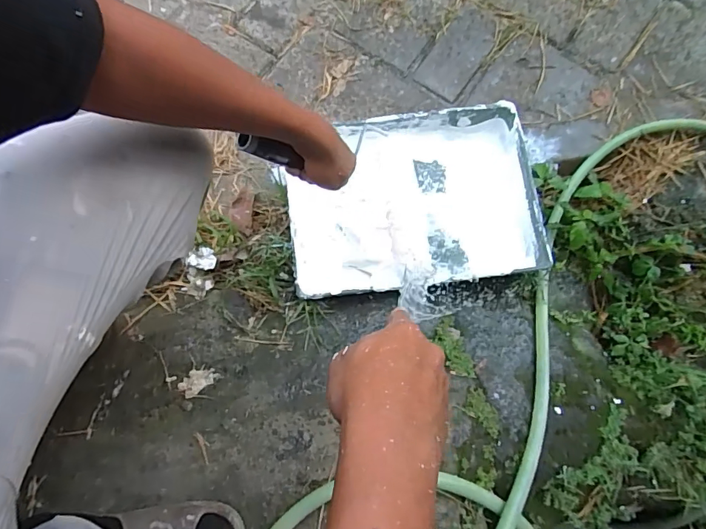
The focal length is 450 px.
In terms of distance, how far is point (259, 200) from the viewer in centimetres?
75.4

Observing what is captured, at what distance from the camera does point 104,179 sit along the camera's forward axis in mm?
395

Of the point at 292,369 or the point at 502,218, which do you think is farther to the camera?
the point at 502,218

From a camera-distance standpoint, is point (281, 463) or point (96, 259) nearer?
point (96, 259)

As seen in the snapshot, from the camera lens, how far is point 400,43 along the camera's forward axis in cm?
84.0

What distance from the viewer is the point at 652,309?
77.0cm

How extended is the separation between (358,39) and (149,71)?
0.605 m

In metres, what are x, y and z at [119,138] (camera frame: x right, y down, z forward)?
(-0.214, -0.116, 0.416)

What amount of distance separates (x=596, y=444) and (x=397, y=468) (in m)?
0.532

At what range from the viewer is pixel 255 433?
58.1 centimetres

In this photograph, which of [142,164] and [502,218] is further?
[502,218]

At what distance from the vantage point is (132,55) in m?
0.327

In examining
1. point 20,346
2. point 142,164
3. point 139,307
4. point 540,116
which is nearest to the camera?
point 20,346

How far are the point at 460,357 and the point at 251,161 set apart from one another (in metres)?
0.472

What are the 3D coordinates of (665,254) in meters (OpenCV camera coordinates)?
(0.529, -0.017, 0.766)

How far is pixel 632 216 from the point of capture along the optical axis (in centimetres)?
78.5

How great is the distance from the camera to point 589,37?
0.843 m

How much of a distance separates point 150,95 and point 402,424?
0.302m

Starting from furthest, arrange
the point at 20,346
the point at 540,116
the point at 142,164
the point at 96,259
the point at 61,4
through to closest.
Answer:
the point at 540,116 > the point at 142,164 > the point at 96,259 > the point at 20,346 > the point at 61,4

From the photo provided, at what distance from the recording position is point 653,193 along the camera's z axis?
2.569 ft

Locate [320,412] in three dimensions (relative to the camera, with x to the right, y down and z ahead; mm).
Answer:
(-42, 193, 590)

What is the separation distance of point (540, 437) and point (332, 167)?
0.427 m

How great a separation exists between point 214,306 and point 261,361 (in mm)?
123
